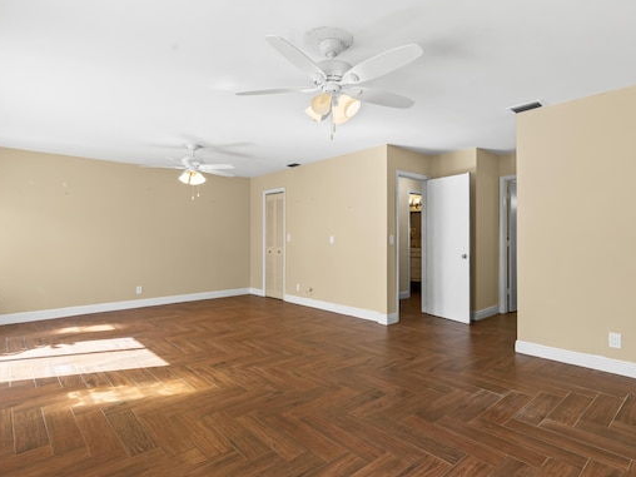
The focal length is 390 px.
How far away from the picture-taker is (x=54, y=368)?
11.2ft

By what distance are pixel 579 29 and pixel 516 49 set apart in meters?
0.34

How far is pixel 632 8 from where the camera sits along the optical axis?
2.02m

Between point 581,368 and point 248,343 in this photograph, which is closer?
point 581,368

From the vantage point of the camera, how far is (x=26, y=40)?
7.95 ft

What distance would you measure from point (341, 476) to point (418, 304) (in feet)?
15.7

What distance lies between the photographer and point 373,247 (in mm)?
5149

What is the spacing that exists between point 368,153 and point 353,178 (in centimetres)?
42

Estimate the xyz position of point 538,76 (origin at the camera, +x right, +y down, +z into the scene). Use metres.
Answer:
(1.65, -1.20, 2.89)

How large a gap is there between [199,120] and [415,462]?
357 centimetres

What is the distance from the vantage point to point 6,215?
522 centimetres

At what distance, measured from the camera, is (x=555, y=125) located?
137 inches

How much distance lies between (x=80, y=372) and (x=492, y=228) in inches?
201

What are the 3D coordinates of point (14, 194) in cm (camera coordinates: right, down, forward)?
(-404, -58, 527)

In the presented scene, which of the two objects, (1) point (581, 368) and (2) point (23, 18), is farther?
(1) point (581, 368)

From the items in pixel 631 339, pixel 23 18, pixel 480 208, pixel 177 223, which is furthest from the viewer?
pixel 177 223

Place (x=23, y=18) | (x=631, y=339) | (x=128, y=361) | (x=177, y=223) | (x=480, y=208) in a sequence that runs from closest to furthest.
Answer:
(x=23, y=18), (x=631, y=339), (x=128, y=361), (x=480, y=208), (x=177, y=223)

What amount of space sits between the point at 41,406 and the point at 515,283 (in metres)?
5.65

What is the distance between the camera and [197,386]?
9.80ft

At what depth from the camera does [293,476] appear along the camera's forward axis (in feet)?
6.07

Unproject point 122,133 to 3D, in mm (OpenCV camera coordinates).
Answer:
(-2227, -1194, 4492)

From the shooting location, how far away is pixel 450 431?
2.25 metres

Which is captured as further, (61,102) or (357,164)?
(357,164)
